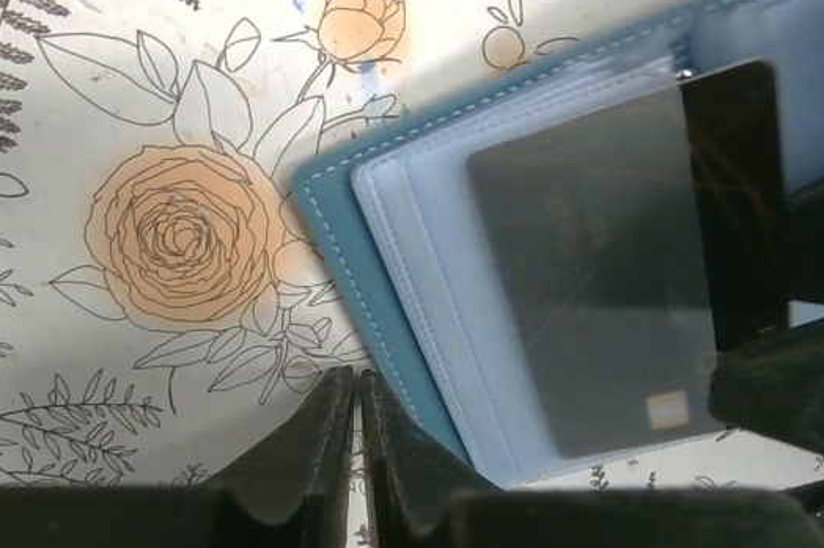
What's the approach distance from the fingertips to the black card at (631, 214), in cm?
1.1 cm.
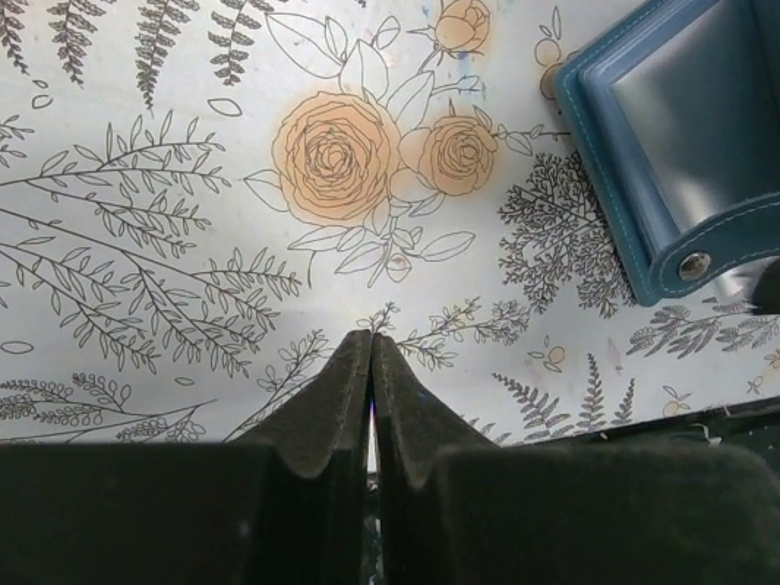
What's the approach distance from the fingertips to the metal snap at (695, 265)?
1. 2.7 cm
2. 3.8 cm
1
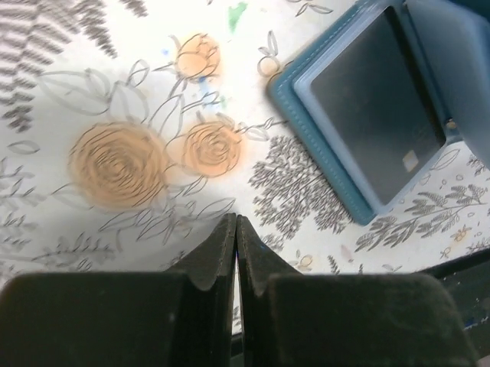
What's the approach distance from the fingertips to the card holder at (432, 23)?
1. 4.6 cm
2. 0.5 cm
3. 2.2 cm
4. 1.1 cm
1
